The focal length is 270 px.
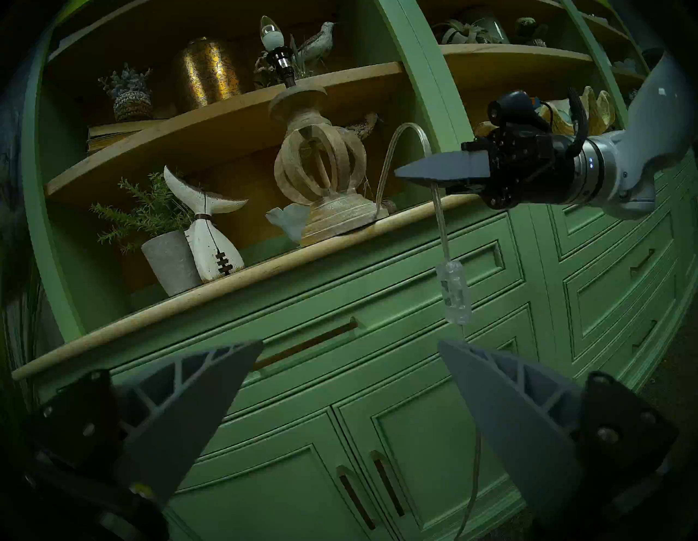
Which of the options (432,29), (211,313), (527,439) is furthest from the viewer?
(432,29)

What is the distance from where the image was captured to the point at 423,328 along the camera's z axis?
0.421m

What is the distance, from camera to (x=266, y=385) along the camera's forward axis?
1.219ft

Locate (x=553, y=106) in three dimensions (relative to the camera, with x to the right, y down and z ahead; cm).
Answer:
(53.7, -43.2, 57.7)

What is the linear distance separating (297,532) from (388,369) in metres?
0.365

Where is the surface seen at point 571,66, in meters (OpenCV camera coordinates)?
(0.811, -0.747, 0.714)

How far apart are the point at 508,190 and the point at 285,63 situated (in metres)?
0.377

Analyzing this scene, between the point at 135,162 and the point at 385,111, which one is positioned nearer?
the point at 135,162

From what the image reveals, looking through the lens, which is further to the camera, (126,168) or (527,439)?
(126,168)

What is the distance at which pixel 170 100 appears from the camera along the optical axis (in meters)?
0.630

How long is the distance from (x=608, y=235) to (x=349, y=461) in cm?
74.4

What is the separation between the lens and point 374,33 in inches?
22.52

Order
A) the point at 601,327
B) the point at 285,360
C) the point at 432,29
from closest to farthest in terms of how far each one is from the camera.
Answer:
1. the point at 285,360
2. the point at 601,327
3. the point at 432,29

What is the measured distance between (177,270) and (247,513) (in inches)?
18.84

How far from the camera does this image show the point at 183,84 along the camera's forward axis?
526mm

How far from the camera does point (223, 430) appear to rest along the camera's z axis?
14.17 inches

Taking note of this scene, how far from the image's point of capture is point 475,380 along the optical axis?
0.086 meters

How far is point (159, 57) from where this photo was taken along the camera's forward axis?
1.922 feet

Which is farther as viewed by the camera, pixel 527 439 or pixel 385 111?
pixel 385 111

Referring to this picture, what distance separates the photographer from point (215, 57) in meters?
0.533

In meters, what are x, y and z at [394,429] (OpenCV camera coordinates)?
(0.079, 0.267, 0.429)

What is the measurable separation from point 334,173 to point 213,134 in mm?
357

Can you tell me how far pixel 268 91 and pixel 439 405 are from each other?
669mm
